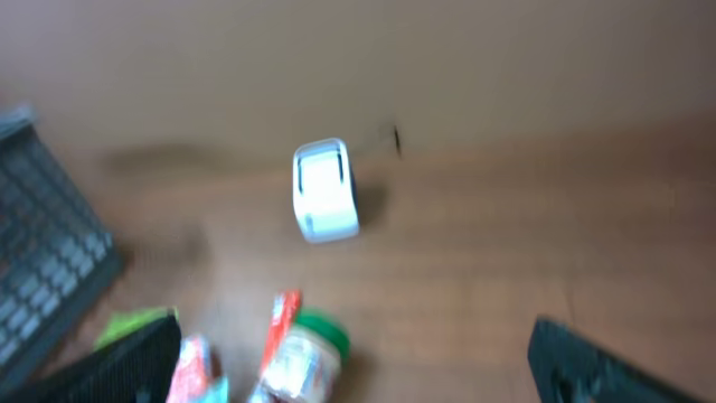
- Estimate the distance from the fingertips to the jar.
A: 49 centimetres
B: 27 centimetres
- B
